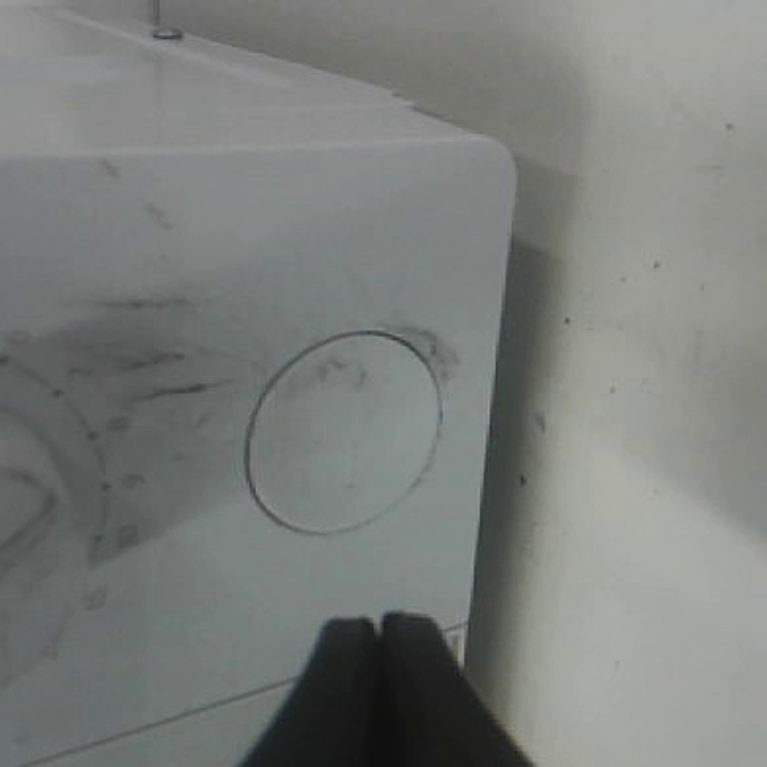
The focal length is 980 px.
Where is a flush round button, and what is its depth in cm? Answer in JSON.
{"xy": [345, 423], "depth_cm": 15.7}
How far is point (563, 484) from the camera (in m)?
0.186
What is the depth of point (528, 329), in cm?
18.8
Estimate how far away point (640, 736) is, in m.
0.178
